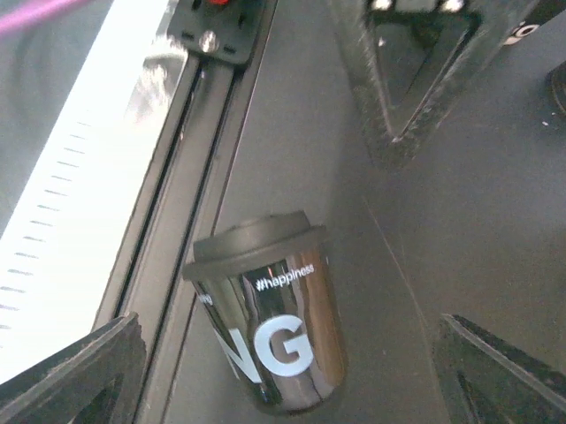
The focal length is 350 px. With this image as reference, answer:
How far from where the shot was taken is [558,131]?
1.216ft

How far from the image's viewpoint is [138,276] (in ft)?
0.768

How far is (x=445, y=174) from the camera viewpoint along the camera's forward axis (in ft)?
1.048

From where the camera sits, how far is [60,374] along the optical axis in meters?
0.062

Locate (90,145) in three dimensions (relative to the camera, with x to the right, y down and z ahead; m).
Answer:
(-0.138, -0.049, 0.250)

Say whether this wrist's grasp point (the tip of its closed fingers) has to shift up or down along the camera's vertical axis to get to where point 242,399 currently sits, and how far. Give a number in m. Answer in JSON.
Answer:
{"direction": "down", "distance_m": 0.091}

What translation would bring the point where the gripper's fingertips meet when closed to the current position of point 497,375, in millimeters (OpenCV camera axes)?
(40, -1, -29)

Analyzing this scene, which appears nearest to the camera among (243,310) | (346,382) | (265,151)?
(243,310)

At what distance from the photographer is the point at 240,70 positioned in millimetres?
298

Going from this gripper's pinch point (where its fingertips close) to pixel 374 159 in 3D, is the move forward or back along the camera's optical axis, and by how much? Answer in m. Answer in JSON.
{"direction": "forward", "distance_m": 0.052}

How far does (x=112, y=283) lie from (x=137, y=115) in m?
0.128

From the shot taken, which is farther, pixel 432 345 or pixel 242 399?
pixel 432 345

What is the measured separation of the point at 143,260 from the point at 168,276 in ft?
0.066

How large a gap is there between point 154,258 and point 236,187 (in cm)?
8.0

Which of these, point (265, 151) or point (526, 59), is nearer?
point (265, 151)

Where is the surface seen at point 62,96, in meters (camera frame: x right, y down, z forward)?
(-0.162, -0.087, 0.255)

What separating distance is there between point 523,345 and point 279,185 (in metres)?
0.246

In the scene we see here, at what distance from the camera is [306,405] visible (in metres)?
0.180

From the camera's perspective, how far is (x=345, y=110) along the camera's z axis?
313mm

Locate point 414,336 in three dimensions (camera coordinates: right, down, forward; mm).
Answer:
(105, 97, 269)

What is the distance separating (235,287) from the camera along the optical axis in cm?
16.7

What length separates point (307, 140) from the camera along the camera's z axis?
295mm

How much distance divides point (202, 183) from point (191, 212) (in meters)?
0.025

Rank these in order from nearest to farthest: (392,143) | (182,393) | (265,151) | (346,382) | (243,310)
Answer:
(392,143)
(243,310)
(182,393)
(346,382)
(265,151)

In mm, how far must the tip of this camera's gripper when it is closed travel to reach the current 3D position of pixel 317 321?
90

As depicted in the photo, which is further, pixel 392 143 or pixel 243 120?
pixel 243 120

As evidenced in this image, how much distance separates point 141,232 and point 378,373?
0.659ft
